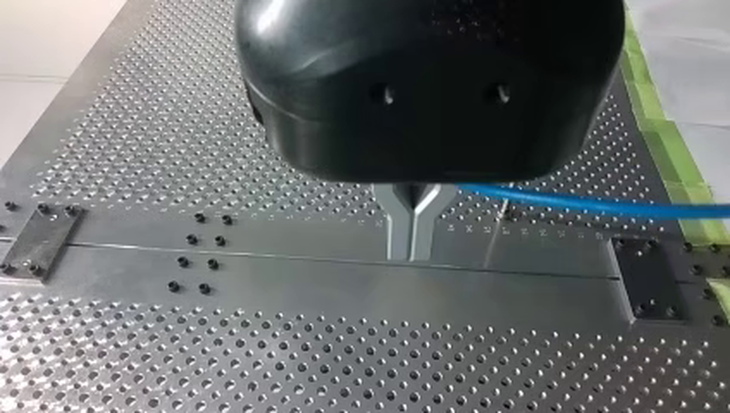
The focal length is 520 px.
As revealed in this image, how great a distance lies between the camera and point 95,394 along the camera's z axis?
1.465 feet

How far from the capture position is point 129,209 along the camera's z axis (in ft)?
1.919

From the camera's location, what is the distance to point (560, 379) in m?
0.464

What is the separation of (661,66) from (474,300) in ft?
1.773

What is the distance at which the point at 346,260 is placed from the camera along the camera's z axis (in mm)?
545

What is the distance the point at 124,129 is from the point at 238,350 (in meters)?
0.364

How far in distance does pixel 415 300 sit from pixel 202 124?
0.374 m

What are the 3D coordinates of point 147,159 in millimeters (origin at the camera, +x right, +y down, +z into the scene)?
(-272, -77, 639)

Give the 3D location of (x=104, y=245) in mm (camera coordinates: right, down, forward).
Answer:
(-280, 24, 552)

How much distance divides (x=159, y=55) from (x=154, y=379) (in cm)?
51.9

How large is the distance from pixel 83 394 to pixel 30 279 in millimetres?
146

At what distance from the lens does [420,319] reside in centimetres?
50.1

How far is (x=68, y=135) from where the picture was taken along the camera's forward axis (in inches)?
26.13

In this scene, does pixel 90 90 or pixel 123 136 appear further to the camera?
pixel 90 90

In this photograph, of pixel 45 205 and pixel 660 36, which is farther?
pixel 660 36

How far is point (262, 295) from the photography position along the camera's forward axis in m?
0.515

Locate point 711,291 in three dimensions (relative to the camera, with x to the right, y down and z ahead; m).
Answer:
(0.342, 0.069, 0.525)

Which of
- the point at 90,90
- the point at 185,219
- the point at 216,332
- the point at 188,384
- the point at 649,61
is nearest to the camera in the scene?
the point at 188,384

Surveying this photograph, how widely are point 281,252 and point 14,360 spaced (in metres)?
0.255

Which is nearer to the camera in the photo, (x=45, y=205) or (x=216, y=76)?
(x=45, y=205)

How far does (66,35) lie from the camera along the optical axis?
2.970ft

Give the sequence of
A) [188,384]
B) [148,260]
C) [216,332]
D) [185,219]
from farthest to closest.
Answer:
1. [185,219]
2. [148,260]
3. [216,332]
4. [188,384]

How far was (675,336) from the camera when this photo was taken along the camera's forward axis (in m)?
0.494
